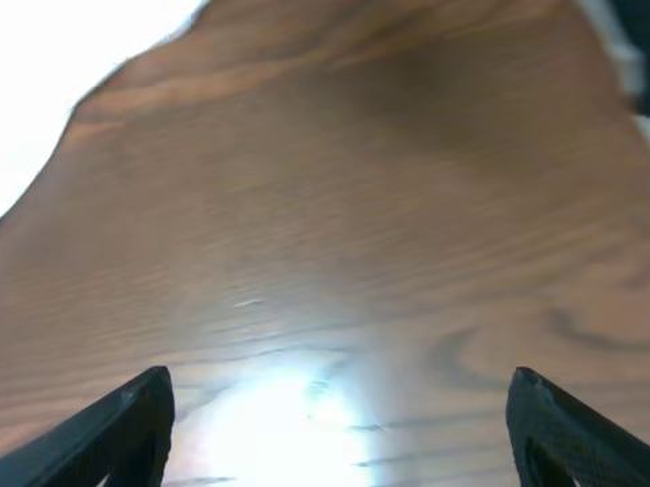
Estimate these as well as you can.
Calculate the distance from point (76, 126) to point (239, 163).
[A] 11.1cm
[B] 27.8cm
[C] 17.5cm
A

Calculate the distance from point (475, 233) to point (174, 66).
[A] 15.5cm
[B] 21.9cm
B

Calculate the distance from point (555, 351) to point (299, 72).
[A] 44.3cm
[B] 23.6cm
B

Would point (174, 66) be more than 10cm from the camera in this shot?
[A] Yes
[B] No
A

